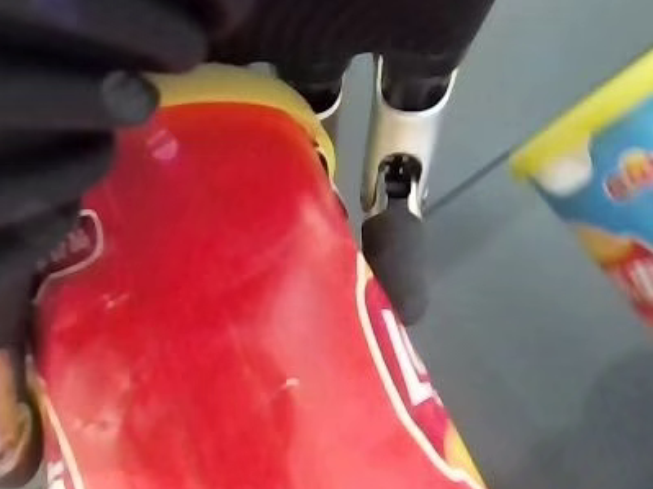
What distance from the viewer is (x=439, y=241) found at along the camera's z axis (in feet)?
1.135

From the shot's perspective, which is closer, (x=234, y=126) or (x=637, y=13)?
(x=234, y=126)

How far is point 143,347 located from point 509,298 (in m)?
0.304

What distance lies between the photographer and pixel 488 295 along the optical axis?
0.346 meters

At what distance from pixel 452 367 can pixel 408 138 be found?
242mm

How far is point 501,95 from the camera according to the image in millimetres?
349

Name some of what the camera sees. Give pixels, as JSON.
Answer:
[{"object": "red can", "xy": [256, 447]}]

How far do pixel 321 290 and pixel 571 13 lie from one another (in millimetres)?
340

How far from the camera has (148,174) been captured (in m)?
0.091

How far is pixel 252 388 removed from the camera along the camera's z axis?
0.258 feet

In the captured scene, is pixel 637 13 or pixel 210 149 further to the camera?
pixel 637 13

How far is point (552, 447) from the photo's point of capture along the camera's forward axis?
32.8 cm

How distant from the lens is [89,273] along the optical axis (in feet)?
0.277

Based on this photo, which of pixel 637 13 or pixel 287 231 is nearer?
pixel 287 231

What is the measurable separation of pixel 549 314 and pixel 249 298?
0.304 meters

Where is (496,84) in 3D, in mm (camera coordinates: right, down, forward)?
(106, -100, 349)

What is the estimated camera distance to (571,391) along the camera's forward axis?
0.341 metres

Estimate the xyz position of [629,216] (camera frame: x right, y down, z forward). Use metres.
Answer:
(0.099, -0.008, 0.185)
